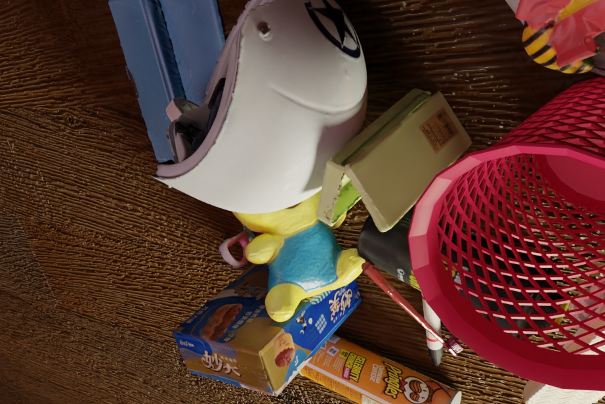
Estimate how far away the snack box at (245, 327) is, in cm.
79.1
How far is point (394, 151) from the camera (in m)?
0.529
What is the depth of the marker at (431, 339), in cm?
75.6
